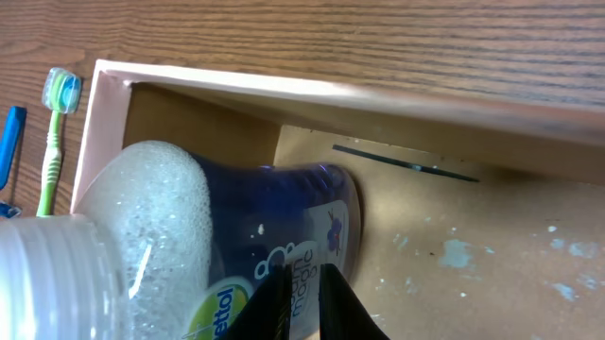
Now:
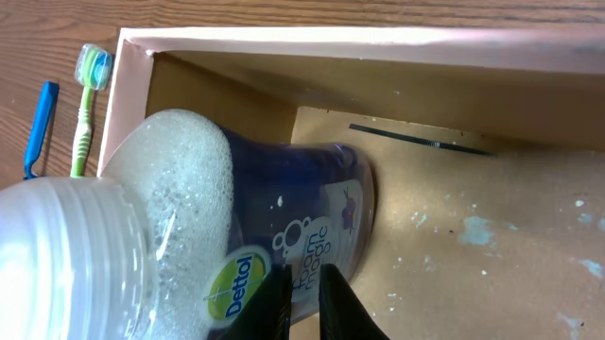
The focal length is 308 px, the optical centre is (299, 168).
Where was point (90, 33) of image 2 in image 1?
[57, 57]
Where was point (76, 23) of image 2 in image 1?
[42, 45]
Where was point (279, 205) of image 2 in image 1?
[260, 233]
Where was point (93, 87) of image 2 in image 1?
[61, 111]
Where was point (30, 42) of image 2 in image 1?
out of view
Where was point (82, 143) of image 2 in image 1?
[52, 167]
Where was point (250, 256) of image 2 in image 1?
[231, 288]
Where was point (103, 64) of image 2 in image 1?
[72, 88]
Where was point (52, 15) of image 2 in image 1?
[16, 37]
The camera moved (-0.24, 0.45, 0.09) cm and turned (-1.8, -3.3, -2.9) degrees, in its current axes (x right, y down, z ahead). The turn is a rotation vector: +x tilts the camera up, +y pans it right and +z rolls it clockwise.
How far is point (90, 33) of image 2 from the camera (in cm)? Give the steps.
Match in image 1: (57, 57)
Lens distortion: small
With the camera's turn undone = (57, 57) rotated by (1.8, 3.3, 2.9) degrees = (88, 39)
Parallax in y = 39 − 33 = 6 px, too small to triangulate
Depth by eye ≈ 30.0 cm
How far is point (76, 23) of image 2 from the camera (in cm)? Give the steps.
Match in image 1: (42, 45)
Lens distortion: small
With the camera's turn undone = (42, 45) rotated by (1.8, 3.3, 2.9) degrees = (74, 27)
Parallax in y = 27 − 23 = 4 px, too small to triangulate
Depth by eye ≈ 31.6 cm
